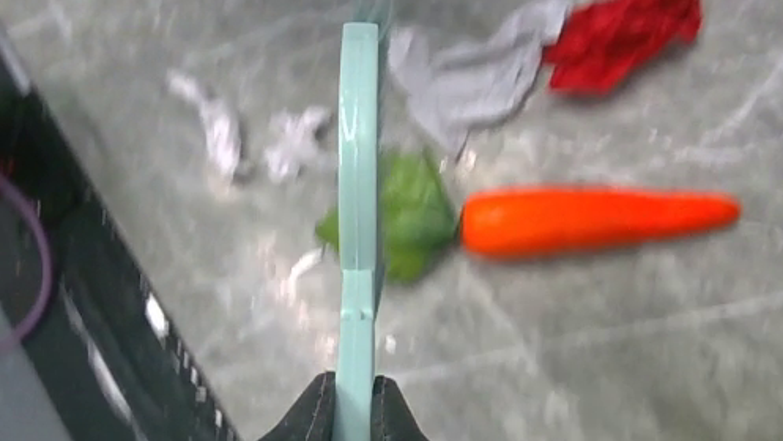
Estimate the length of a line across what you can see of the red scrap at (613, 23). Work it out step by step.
Actual size ≈ 5.4 cm
Endpoints: (594, 1), (646, 61)
Size in the image = sqrt((646 - 594)^2 + (61 - 1)^2) = 79 px
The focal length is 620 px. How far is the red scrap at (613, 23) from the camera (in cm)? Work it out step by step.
Depth = focal length * actual size / size in the image = 620 * 5.4 / 79 = 42.4 cm
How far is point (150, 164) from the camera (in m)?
0.494
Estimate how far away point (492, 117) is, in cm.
42.9
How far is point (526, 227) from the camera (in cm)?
39.3
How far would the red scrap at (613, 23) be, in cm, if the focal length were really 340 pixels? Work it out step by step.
Depth = focal length * actual size / size in the image = 340 * 5.4 / 79 = 23.2 cm
